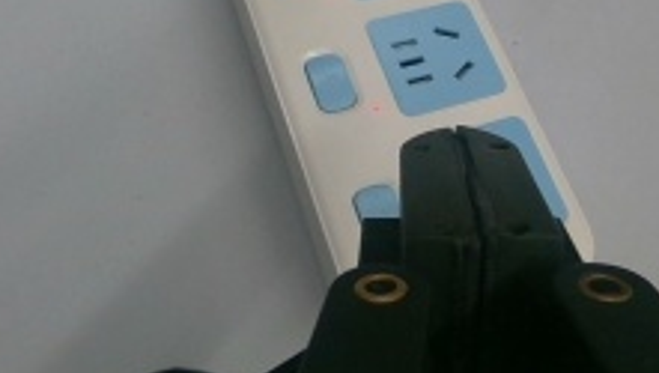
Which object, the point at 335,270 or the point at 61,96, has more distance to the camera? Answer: The point at 61,96
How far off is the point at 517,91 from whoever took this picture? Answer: 19.0 cm
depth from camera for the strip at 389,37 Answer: 19.3 cm
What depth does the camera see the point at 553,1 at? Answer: 23.8 cm
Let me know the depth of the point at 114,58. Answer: 21.6 cm
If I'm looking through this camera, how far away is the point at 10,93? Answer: 21.0 cm
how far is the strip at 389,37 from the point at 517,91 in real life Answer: 4.2 cm
